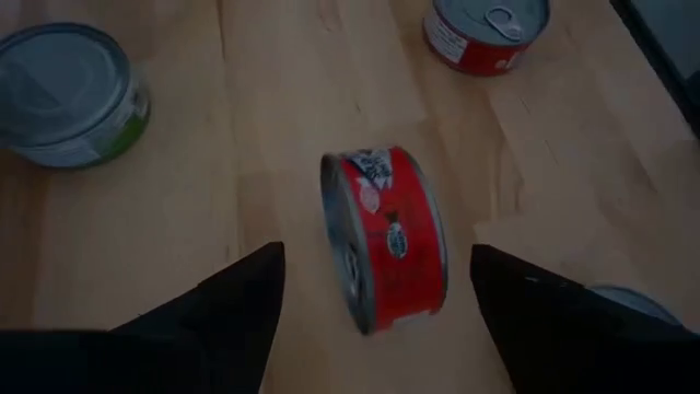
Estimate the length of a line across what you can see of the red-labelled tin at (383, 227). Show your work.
Actual span ≈ 7.0 cm
Endpoints: (365, 149), (405, 316)
Apparent span = √((405 - 365)² + (316 - 149)²) = 172 px
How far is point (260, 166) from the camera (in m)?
0.23
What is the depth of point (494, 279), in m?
0.09
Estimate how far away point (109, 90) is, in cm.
20.1
